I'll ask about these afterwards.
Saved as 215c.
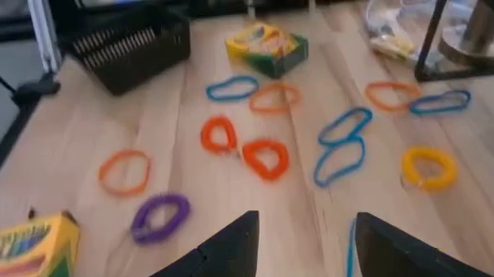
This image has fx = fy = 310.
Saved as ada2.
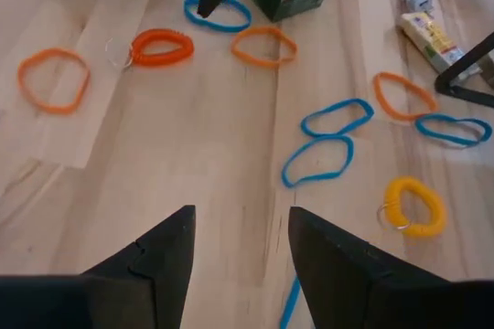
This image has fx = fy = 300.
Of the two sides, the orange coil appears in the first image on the left.
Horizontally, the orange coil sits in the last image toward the left.
